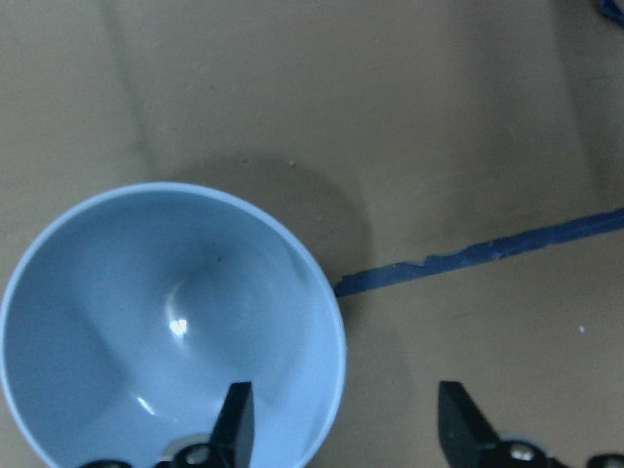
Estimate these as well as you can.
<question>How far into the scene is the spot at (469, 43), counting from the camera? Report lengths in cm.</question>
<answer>21.4 centimetres.</answer>
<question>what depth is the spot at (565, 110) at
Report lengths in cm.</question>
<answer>21.8 centimetres.</answer>
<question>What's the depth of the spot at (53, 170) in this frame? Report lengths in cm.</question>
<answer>22.1 centimetres.</answer>
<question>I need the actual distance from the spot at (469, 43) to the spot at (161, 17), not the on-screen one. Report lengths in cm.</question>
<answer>14.7 centimetres.</answer>
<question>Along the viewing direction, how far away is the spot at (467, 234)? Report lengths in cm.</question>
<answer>22.5 centimetres.</answer>
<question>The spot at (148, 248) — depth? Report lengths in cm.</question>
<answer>20.3 centimetres.</answer>
